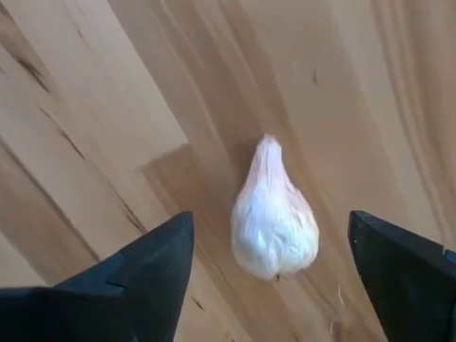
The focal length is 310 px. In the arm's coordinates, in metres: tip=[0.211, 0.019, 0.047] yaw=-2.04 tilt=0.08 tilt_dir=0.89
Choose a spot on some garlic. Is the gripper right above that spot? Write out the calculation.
Garlic: pixel (275, 228)
Spot straight below the gripper: (277, 192)
Offset right in the image ≈ 0.000 m
Offset up in the image ≈ -0.013 m
Image right, in the arm's axes = (cos(yaw), sin(yaw)) = (cos(-2.04), sin(-2.04)) = (-0.452, -0.892)
Image up, in the arm's axes = (-sin(yaw), cos(yaw)) = (0.892, -0.452)
Move = offset right × image right + offset up × image up = 0.000 × (-0.452, -0.892) + (-0.013) × (0.892, -0.452) = (-0.012, 0.006) m
Goal = tip + move = (0.211, 0.019) + (-0.012, 0.006) = (0.199, 0.025) m
Distance to move = √((-0.012)² + 0.006²) = 0.013 m
Lined up (within 0.02 m)? 0.013 < 0.02, so yes
